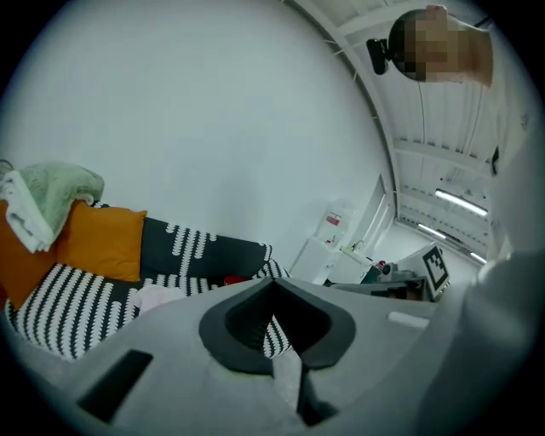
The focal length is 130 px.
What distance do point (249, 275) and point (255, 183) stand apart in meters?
0.713

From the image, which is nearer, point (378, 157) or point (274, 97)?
point (274, 97)

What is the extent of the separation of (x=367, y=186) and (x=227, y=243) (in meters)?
2.176

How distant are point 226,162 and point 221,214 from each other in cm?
33.1

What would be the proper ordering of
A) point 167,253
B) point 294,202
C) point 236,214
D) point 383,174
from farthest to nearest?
point 383,174 → point 294,202 → point 236,214 → point 167,253

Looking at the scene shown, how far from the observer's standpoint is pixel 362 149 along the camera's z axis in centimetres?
141.6

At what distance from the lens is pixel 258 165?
832 mm

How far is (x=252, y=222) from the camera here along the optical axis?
955 millimetres

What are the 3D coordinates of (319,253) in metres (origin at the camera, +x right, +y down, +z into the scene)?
(0.470, 0.371, 1.210)

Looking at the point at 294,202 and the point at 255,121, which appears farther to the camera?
the point at 294,202

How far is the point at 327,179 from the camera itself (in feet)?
4.021

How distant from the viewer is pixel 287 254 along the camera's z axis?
4.189 ft

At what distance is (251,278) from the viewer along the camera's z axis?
988mm

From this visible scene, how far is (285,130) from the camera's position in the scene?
839 mm

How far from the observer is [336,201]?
1326mm

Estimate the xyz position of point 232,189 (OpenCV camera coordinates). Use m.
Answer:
(-0.260, -0.171, 0.796)

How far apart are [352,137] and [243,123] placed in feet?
4.345

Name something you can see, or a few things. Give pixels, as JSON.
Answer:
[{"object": "cloth", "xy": [157, 297]}]
